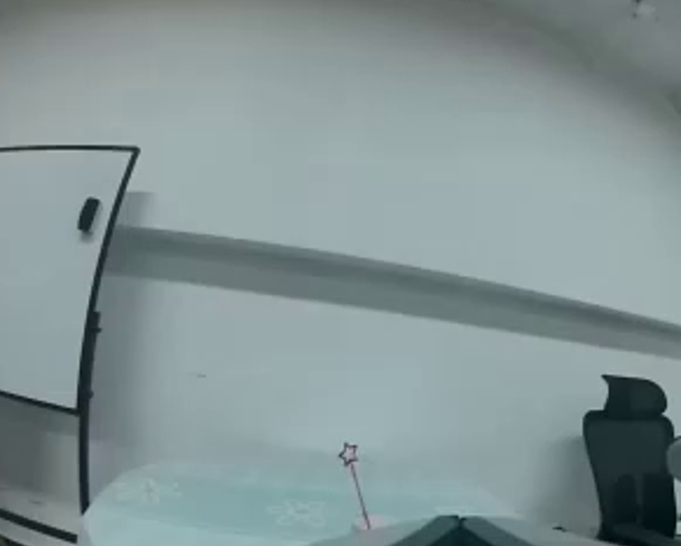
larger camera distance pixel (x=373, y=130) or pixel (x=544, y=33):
pixel (x=544, y=33)
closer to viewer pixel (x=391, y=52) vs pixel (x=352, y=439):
pixel (x=352, y=439)
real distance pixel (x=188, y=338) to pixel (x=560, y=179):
1.71 meters
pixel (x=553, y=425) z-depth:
1.24 meters
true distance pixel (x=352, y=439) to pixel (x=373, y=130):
1.23 meters
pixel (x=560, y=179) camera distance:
1.41 meters
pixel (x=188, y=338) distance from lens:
1.40 meters
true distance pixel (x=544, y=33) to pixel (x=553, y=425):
2.15 meters
